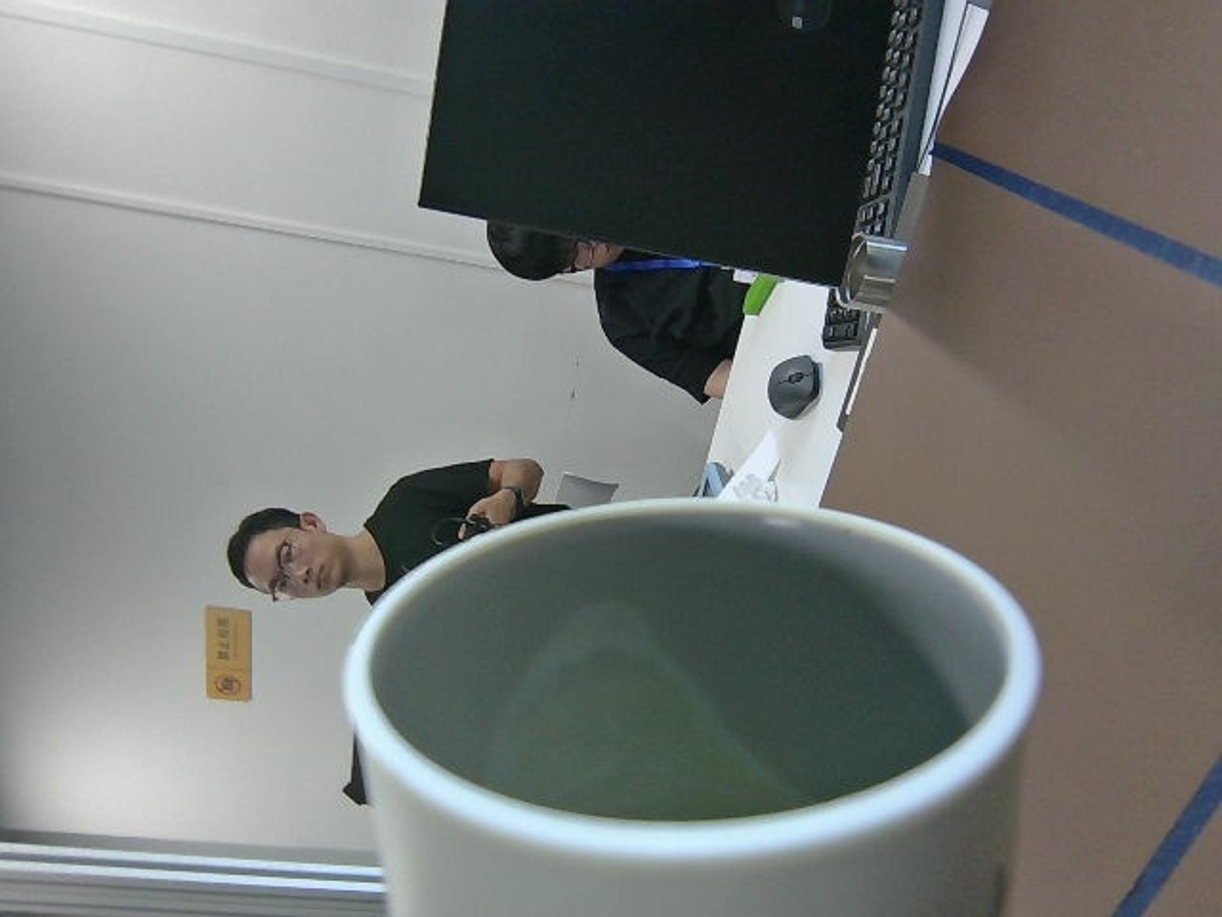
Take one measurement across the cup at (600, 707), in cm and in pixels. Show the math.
Physical size ≈ 8.2 cm
Edges: (348, 707), (1032, 707)
Size in pixels = 1032 - 348 = 684 px
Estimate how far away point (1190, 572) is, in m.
0.352
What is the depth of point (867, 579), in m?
0.139
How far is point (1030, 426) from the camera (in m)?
0.468
